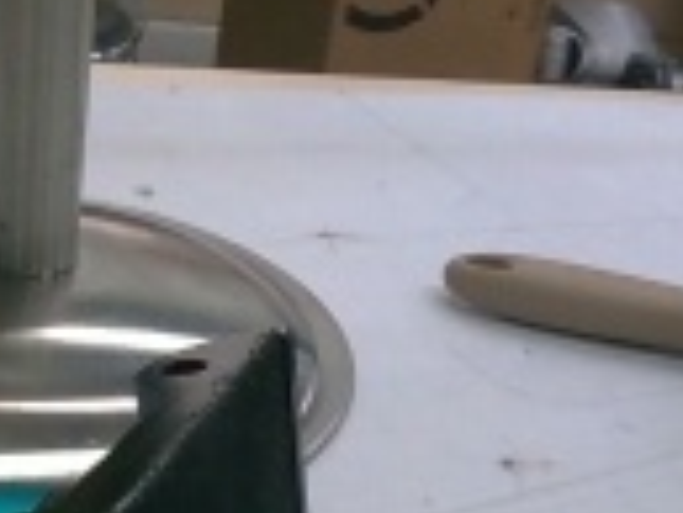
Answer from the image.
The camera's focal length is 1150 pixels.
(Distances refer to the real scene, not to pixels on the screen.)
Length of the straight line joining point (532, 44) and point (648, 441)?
Going straight from point (532, 44) to point (648, 441) covers 76.2 in.
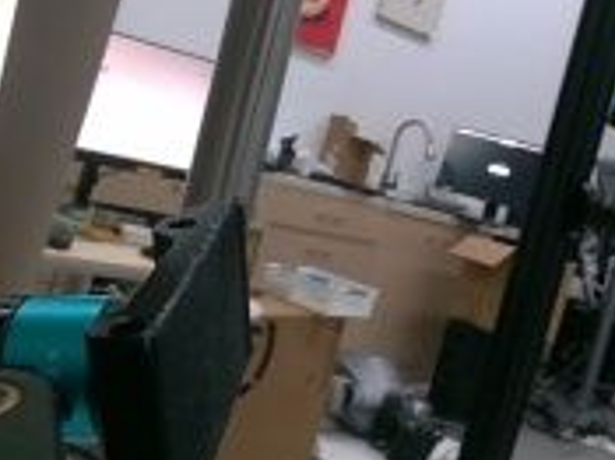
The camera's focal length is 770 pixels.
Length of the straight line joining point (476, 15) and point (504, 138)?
Going straight from point (476, 15) to point (504, 138) covers 25.7 in.
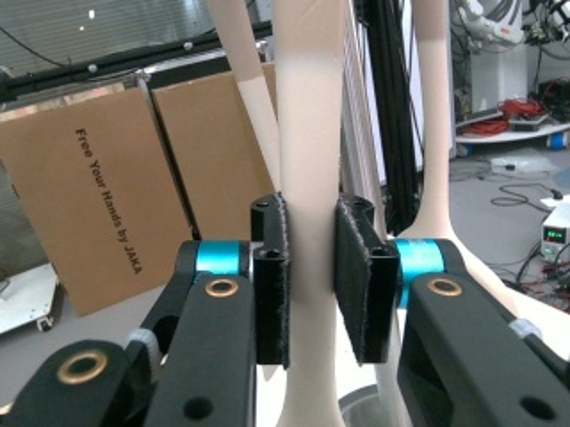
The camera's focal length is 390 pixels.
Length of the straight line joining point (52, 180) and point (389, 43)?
Going straight from point (52, 180) to point (389, 43) covers 54.4 in.
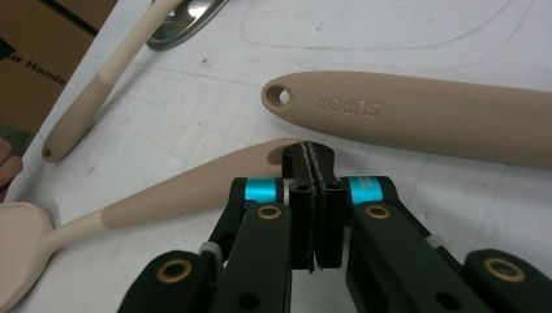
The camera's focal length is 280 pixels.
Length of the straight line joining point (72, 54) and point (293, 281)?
Going straight from point (72, 54) to point (293, 281) covers 73.3 in.
